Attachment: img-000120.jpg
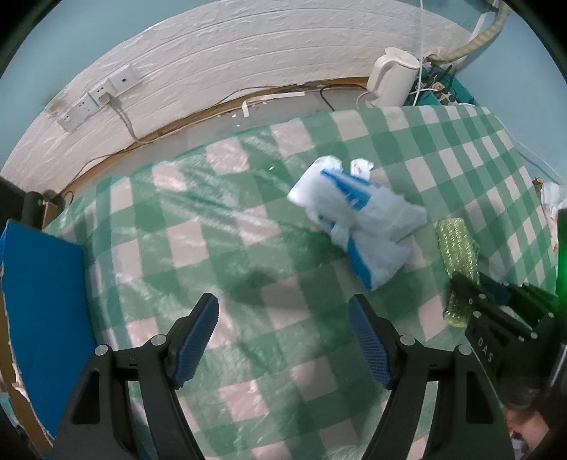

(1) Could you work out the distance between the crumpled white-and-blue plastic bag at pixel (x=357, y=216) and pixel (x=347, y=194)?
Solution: 16 mm
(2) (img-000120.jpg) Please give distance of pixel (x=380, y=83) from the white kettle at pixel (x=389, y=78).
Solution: 40 mm
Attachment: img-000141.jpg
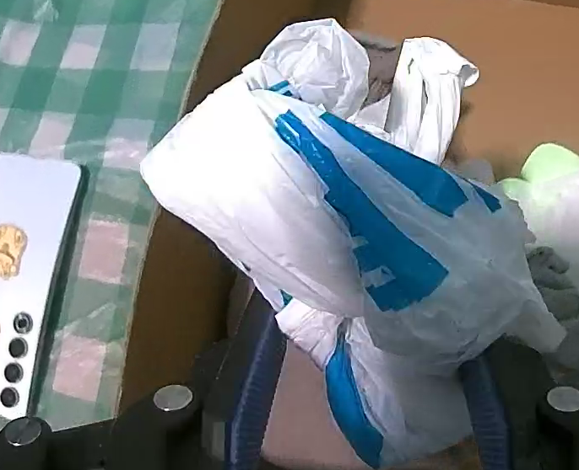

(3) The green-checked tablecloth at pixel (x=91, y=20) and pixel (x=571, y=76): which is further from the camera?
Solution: the green-checked tablecloth at pixel (x=91, y=20)
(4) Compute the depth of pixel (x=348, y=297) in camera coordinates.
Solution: 91 mm
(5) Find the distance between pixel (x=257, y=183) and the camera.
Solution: 86 mm
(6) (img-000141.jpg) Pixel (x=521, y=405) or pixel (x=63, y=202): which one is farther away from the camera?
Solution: pixel (x=63, y=202)
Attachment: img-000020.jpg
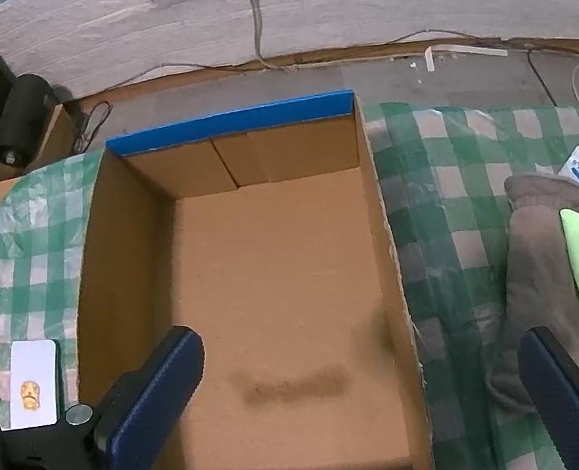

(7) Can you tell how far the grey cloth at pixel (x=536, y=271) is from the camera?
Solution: 268 mm
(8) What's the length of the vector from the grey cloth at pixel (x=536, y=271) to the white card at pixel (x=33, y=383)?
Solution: 508 mm
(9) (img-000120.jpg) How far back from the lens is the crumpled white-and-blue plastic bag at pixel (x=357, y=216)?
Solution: 134 mm
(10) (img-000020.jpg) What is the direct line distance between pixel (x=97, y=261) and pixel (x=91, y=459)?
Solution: 278 mm
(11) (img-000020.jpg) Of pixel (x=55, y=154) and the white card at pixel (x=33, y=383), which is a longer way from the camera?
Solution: pixel (x=55, y=154)
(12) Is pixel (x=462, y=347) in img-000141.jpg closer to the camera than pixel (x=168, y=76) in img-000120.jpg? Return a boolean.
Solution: true
